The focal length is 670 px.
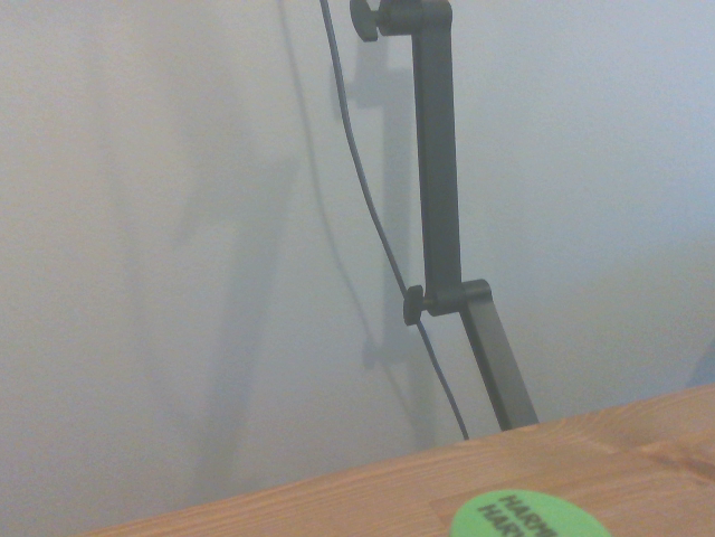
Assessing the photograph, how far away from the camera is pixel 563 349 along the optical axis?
881 millimetres

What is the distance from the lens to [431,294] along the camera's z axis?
57.7 centimetres

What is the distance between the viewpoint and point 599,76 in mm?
735

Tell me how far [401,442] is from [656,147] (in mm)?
467

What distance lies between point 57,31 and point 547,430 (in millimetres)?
475

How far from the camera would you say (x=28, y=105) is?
1.803 ft

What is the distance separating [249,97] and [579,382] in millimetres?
586

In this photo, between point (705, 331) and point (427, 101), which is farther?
point (705, 331)

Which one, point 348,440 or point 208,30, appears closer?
point 208,30

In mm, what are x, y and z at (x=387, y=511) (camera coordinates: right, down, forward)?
(18, 131, 378)

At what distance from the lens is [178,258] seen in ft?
2.116

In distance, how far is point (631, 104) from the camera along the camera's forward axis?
2.511ft

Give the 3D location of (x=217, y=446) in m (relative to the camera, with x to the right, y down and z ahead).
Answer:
(-0.151, 0.187, 0.746)

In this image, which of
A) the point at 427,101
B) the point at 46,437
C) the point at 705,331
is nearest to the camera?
the point at 427,101

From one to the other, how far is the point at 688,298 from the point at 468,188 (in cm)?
40.5

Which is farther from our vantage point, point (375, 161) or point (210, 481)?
point (210, 481)

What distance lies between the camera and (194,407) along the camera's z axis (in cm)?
71.6

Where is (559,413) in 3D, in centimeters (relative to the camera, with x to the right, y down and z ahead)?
(27.8, 18.6, 92.5)

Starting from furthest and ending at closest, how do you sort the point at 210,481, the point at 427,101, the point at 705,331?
the point at 705,331, the point at 210,481, the point at 427,101

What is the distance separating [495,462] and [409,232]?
349mm

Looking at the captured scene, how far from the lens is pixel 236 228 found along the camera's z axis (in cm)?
65.4

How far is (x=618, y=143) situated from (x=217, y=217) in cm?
46.4

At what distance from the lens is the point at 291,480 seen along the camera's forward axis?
0.802 meters
